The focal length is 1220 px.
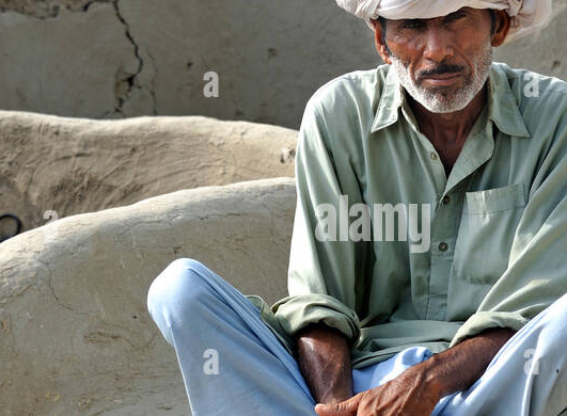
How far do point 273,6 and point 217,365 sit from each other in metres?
5.67

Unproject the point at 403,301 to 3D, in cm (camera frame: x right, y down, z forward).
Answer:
(25, 20, 255)

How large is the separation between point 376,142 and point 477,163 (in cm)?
22

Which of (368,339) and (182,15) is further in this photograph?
(182,15)

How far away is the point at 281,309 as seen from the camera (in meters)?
2.39

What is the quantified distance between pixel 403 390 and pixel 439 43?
0.75 metres

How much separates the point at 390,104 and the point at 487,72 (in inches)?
8.3

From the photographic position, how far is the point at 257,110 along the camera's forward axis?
25.6 ft

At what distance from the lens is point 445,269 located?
2.47 m

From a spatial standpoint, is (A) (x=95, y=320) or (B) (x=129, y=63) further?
(B) (x=129, y=63)

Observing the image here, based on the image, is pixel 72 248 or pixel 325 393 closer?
pixel 325 393

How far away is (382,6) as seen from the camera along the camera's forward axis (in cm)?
243

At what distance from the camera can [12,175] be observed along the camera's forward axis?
531 centimetres

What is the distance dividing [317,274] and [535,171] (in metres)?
0.49

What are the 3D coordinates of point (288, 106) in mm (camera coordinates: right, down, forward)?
(37, -634, 7650)

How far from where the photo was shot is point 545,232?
2.29 meters

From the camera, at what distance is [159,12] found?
7566mm

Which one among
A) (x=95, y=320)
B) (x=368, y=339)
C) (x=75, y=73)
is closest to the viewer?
(x=368, y=339)

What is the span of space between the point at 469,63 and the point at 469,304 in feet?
1.59

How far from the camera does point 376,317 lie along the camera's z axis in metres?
2.53

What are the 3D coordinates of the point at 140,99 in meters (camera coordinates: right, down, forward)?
(-0.87, -0.66, 7.55)

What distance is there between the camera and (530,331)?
2083mm

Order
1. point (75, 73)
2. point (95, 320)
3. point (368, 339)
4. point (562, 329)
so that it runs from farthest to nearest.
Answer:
point (75, 73)
point (95, 320)
point (368, 339)
point (562, 329)
